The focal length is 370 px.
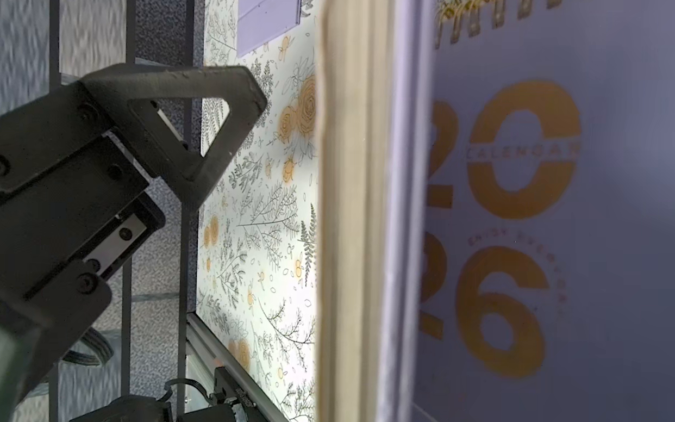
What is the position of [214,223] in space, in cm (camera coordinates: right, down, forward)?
(-16.7, 1.8, 50.3)

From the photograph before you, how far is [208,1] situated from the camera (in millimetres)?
573

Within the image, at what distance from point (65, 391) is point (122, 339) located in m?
0.098

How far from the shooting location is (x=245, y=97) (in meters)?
0.144

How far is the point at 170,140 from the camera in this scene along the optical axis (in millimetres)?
166

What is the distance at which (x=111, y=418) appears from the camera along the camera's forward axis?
1.035 feet

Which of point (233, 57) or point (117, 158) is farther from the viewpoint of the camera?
point (233, 57)

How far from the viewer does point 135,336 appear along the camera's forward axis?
60.7cm

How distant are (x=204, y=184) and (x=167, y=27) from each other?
0.585 metres

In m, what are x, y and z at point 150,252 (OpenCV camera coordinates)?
(-0.311, 0.067, 0.616)

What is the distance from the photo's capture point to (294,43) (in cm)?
32.1

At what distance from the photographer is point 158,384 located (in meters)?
0.629

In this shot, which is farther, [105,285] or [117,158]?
[117,158]

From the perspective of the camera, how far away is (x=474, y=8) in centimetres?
16.6

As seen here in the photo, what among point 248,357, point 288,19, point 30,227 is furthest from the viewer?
point 248,357

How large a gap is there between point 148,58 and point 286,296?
19.82 inches

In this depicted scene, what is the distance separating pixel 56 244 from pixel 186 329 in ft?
1.879

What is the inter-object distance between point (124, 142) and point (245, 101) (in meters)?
0.066

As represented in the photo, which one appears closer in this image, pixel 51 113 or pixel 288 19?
pixel 51 113

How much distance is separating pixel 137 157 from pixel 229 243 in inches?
11.36

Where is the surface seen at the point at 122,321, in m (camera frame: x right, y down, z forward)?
(-0.350, 0.169, 0.597)

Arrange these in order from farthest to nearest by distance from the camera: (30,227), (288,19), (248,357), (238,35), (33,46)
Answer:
(33,46)
(238,35)
(248,357)
(288,19)
(30,227)

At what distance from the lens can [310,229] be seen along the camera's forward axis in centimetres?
28.7
